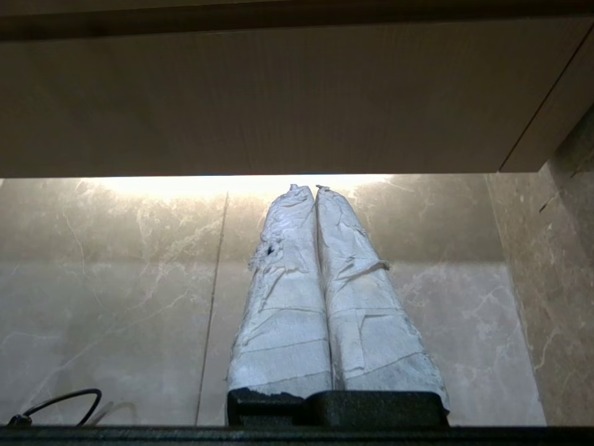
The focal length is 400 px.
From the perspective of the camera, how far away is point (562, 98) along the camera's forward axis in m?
0.512

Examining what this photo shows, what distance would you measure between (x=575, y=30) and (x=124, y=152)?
0.592m

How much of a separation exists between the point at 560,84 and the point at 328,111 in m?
0.281

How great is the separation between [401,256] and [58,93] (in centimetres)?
62.9

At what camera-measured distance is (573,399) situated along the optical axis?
0.576m

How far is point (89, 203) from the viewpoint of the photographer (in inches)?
34.24

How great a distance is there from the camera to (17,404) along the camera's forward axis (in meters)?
0.676

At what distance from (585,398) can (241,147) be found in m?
0.588

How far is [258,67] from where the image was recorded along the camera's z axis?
47.3 centimetres

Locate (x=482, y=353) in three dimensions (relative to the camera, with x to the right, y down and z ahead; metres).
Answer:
(0.314, 0.222, 0.692)

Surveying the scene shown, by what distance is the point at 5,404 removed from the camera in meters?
0.676

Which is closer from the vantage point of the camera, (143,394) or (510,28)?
(510,28)

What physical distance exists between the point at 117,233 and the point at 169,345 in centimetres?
27.5

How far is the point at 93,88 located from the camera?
1.632 feet

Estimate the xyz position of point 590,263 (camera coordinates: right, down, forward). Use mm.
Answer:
(390, 54, 546)

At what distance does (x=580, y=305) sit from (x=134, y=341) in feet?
2.356

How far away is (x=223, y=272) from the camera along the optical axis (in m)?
0.785

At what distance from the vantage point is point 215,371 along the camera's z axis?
695 millimetres

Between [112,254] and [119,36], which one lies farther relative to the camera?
[112,254]

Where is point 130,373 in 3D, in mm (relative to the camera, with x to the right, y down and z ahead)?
(-299, 269, 698)
